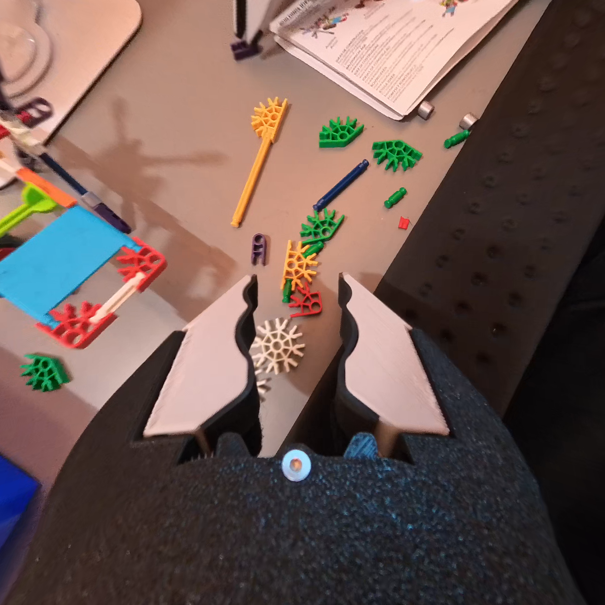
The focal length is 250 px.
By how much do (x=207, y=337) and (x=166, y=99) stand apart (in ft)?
0.812

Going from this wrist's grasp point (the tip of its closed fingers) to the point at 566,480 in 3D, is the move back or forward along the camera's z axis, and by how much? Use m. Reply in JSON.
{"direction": "back", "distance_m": 0.019}

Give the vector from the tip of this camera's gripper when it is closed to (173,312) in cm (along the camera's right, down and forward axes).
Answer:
(-9.6, 2.3, 3.7)

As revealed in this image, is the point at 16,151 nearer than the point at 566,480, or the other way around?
the point at 566,480

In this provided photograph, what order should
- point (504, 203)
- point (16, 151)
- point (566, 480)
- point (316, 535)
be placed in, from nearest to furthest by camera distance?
1. point (316, 535)
2. point (566, 480)
3. point (504, 203)
4. point (16, 151)

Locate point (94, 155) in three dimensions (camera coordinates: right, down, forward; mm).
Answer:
(-177, -125, 216)

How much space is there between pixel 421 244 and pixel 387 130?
0.106 metres

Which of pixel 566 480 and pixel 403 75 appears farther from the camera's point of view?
pixel 403 75

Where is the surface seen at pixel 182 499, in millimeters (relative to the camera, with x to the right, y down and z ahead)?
(-22, 36, 46)

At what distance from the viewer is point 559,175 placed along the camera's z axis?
0.167 meters

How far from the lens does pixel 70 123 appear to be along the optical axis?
224 mm

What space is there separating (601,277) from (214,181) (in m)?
0.267

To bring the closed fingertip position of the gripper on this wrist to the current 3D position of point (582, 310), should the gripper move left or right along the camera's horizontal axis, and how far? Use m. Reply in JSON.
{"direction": "right", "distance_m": 0.164}

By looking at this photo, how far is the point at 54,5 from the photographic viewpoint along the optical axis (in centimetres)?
24.5

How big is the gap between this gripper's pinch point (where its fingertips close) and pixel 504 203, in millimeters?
142

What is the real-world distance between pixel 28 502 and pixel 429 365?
0.870 feet

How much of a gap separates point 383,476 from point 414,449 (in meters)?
0.013

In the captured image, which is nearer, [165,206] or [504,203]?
[504,203]

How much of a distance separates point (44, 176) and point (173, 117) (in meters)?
0.120

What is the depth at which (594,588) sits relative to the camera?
0.116m

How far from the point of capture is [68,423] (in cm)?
17.8

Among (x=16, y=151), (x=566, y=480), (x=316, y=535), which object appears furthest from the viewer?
(x=16, y=151)

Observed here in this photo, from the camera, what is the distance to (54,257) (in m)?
0.133

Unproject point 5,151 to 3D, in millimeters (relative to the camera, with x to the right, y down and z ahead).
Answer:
(-255, -130, 218)

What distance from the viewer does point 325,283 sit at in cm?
18.5

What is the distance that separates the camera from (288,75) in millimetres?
218

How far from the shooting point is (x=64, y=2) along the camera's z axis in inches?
9.65
